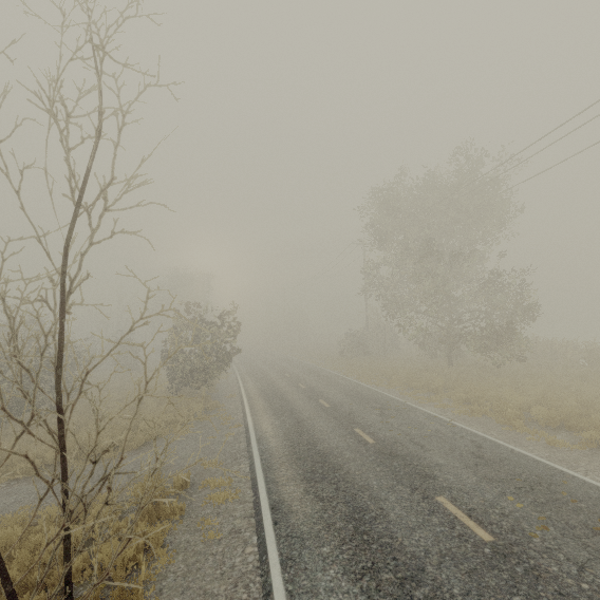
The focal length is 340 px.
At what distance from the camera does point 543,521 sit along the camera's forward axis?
6.32 m

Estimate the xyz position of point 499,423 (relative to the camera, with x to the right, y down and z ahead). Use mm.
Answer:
(7214, 4501, 12549)

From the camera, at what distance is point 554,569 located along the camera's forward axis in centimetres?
514

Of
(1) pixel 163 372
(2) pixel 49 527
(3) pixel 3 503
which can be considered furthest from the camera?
(1) pixel 163 372

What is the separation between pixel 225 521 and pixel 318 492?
2171mm

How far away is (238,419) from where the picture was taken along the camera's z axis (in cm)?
1541

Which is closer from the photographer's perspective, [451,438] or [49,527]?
[49,527]

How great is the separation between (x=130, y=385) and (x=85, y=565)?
82.3 feet

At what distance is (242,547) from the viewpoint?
646 centimetres

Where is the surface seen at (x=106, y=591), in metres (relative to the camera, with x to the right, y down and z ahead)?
(-3.26, 4.91, 5.57)

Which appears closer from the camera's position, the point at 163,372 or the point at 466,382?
the point at 466,382

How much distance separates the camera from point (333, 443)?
35.9 feet

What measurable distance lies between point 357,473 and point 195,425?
902cm

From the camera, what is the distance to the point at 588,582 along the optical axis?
16.0ft

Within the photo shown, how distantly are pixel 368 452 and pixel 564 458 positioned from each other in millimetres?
5184

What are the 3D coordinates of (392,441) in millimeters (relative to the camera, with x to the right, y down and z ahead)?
(2899, 4472, 10769)

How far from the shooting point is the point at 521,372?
20.0 metres

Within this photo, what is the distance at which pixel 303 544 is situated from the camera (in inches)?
243

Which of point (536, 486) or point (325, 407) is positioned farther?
point (325, 407)

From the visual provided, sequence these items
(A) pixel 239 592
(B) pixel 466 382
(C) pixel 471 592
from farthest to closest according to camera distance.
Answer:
(B) pixel 466 382, (A) pixel 239 592, (C) pixel 471 592

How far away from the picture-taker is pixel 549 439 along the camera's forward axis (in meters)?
10.4

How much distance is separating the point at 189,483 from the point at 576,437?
38.4 ft
